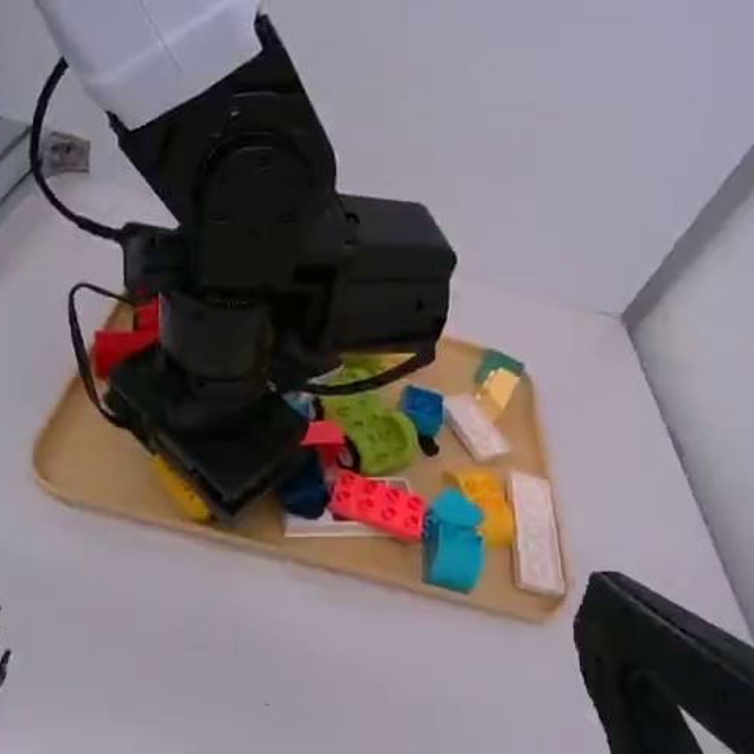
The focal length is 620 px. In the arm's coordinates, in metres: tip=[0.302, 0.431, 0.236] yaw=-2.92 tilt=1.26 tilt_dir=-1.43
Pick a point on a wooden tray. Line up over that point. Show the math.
Wooden tray: pixel (90, 464)
Going straight down, the gripper lands: below the image
Offset right in the image ≈ -0.075 m
Offset up in the image ≈ 0.219 m
Image right, in the arm's axes = (cos(yaw), sin(yaw)) = (cos(-2.92), sin(-2.92)) = (-0.976, -0.220)
Image up, in the arm's axes = (-sin(yaw), cos(yaw)) = (0.220, -0.976)
Move = offset right × image right + offset up × image up = -0.075 × (-0.976, -0.220) + 0.219 × (0.220, -0.976) = (0.121, -0.197) m
Goal = tip + move = (0.302, 0.431) + (0.121, -0.197) = (0.423, 0.234) m
Distance to move = √(0.121² + (-0.197)²) = 0.231 m
Lined up already (within 0.02 m)? 0.231 ≥ 0.02, so no
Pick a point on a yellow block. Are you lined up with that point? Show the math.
Yellow block: pixel (481, 486)
Going straight down, the gripper lands: below the image
Offset right in the image ≈ 0.206 m
Offset up in the image ≈ 0.230 m
Image right, in the arm's axes = (cos(yaw), sin(yaw)) = (cos(-2.92), sin(-2.92)) = (-0.976, -0.220)
Image up, in the arm's axes = (-sin(yaw), cos(yaw)) = (0.220, -0.976)
Move = offset right × image right + offset up × image up = 0.206 × (-0.976, -0.220) + 0.230 × (0.220, -0.976) = (-0.150, -0.270) m
Goal = tip + move = (0.302, 0.431) + (-0.150, -0.270) = (0.152, 0.161) m
Distance to move = √((-0.150)² + (-0.270)²) = 0.309 m
Lined up (within 0.02 m)? 0.309 ≥ 0.02, so no
